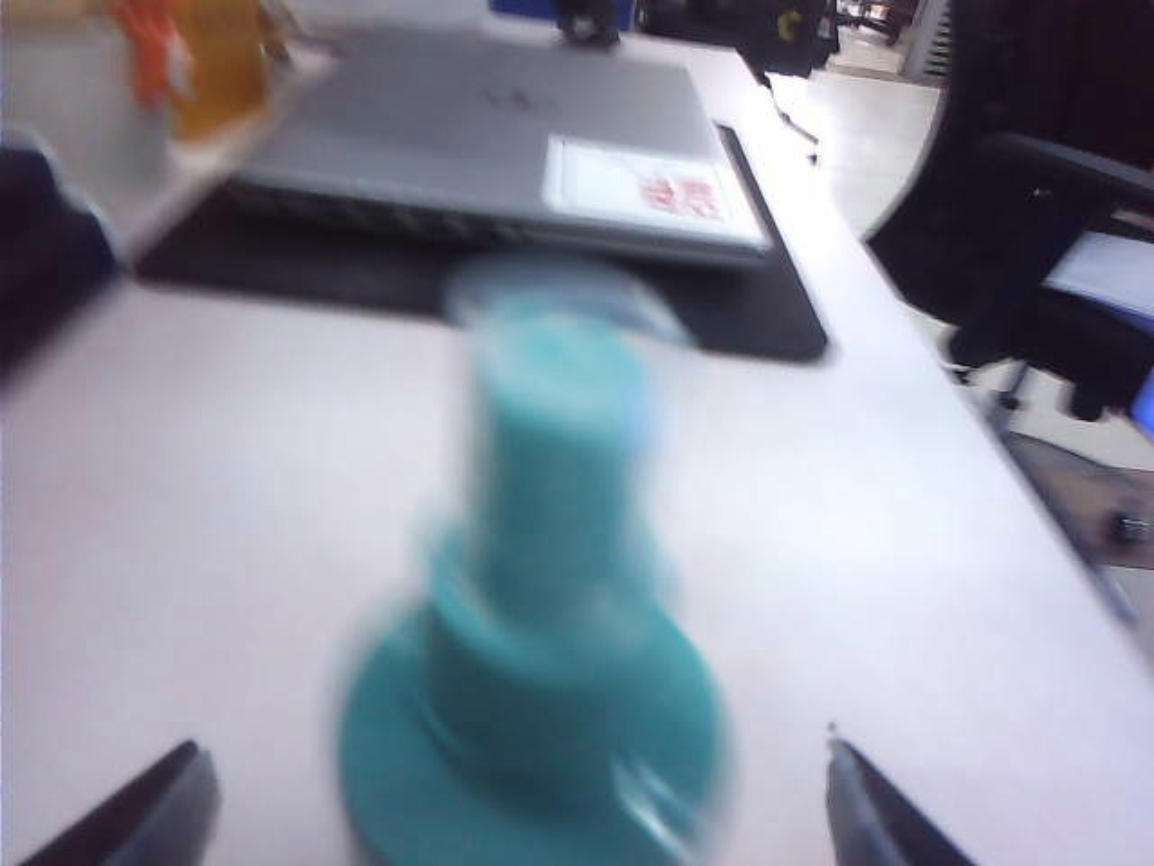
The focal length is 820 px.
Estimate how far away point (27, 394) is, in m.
0.238
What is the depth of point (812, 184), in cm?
48.3
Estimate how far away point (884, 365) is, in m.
0.319
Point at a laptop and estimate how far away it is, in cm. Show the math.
Pixel: (439, 134)
Endpoints: (291, 115), (735, 170)
Size in the image = √((735 − 291)² + (170 − 115)²) = 447 px
Physical size ≈ 21.5 cm
Depth = focal length × physical size ÷ size in the image = 820 × 21.5 ÷ 447 = 39.4 cm
